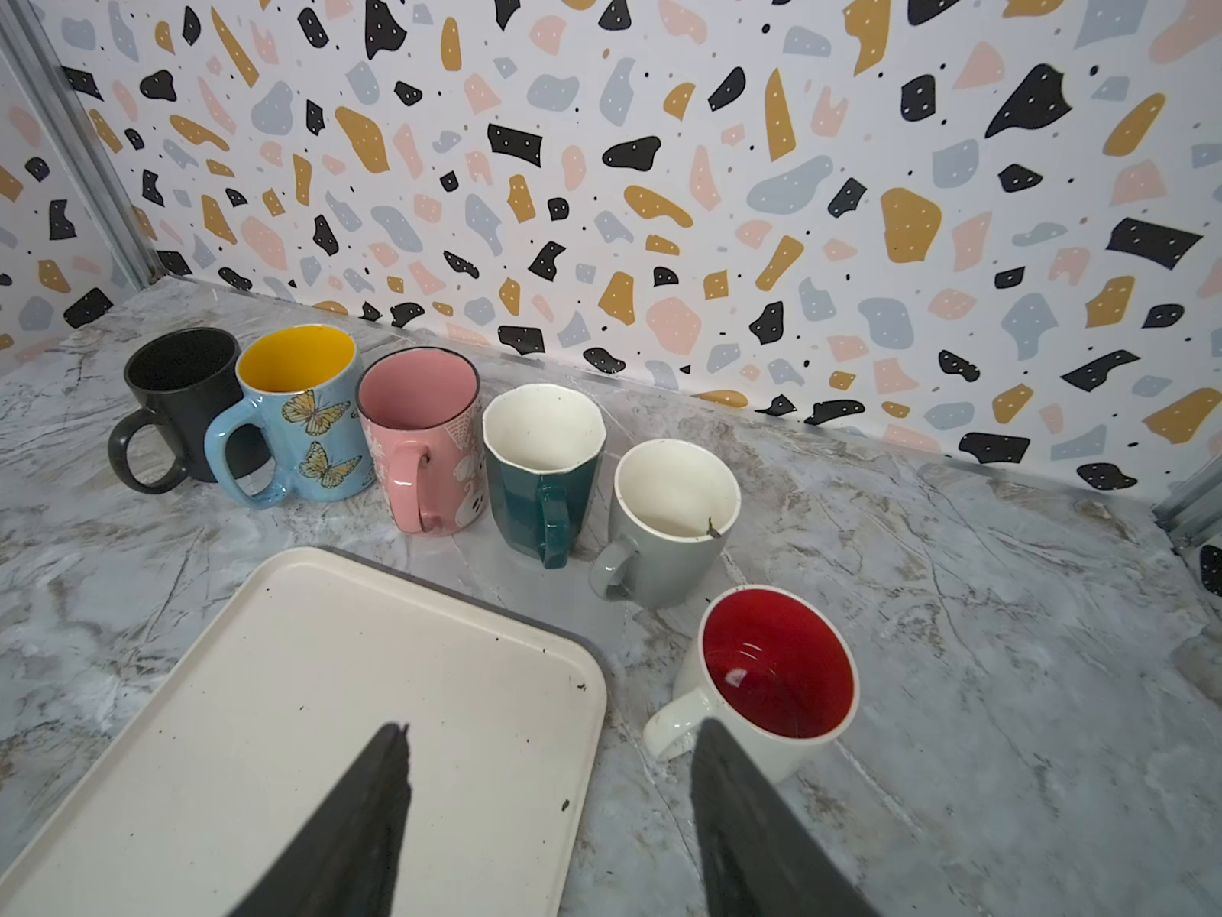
[request] If the pink mug @ <422, 383> stays put and the black mug @ <183, 367> is nudged sideways toward it, is the black mug @ <183, 367> nudged left or right?
A: left
B: right
[reply] B
[request] Should a gripper that must stay clear of the pink mug @ <422, 383> avoid moving left from the black mug @ <183, 367>, as seen by the camera?
A: no
B: yes
[reply] A
